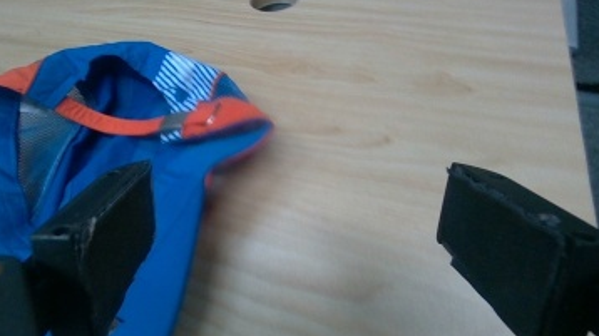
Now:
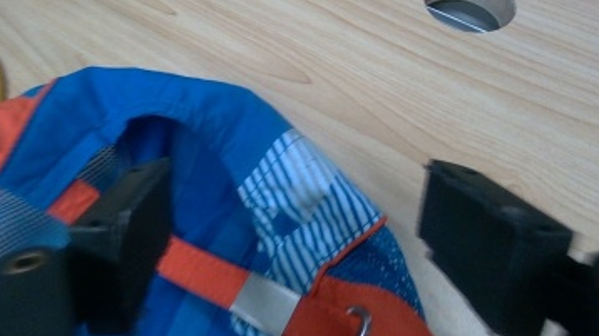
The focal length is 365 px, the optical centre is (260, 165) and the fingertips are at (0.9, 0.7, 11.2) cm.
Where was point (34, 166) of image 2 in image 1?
[45, 87]
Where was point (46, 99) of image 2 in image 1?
[44, 63]
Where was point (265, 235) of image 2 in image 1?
[173, 104]
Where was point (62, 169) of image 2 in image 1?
[59, 91]
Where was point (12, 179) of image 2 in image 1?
[35, 92]
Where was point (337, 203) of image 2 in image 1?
[200, 71]
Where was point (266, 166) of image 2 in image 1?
[163, 67]
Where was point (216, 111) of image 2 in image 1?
[134, 52]
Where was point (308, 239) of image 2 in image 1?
[193, 96]
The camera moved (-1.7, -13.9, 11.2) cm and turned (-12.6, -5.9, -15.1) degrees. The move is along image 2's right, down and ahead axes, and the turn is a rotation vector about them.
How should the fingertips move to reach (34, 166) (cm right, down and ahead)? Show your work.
Match in image 1: (45, 87)
Lens distortion: small
With the camera's turn undone = (45, 87) rotated by (12.6, 5.9, 15.1) degrees = (115, -48)
Shift in y = -48 - 166 = -214 px
Pixels from centre = -48 - 165 = -213 px
Depth = (focal length · move down - pixels from centre · move ahead) / shift = (365 · (-13.9) - (-213) · 11.2) / (-214) = (-5073.5 - (-2385.6)) / (-214) = -2687.9 / (-214) = 12.6 cm
Right of the camera = (x - centre x) · depth / focal length = (34 - 260) · 12.6 / 365 = -7.8 cm
Down from the camera = (y - centre y) · depth / focal length = (166 - 165) · 12.6 / 365 = 0.0 cm
From the fingertips = (right, down, depth) - fingertips = (-7.8, 0.0, 12.6) - (0.9, 0.7, 11.2) = (-8.7, -0.7, 1.4) cm
Between the fingers? no
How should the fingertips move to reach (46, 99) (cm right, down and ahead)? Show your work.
Match in image 1: (44, 63)
Lens distortion: small
With the camera's turn undone = (44, 63) rotated by (12.6, 5.9, 15.1) degrees = (118, -75)
Shift in y = -75 - 99 = -174 px
Pixels from centre = -75 - 165 = -240 px
Depth = (focal length · move down - pixels from centre · move ahead) / shift = (365 · (-13.9) - (-240) · 11.2) / (-174) = (-5073.5 - (-2688)) / (-174) = -2385.5 / (-174) = 13.7 cm
Right of the camera = (x - centre x) · depth / focal length = (46 - 260) · 13.7 / 365 = -8.0 cm
Down from the camera = (y - centre y) · depth / focal length = (99 - 165) · 13.7 / 365 = -2.5 cm
From the fingertips = (right, down, depth) - fingertips = (-8.0, -2.5, 13.7) - (0.9, 0.7, 11.2) = (-8.9, -3.2, 2.5) cm
Between the fingers? no
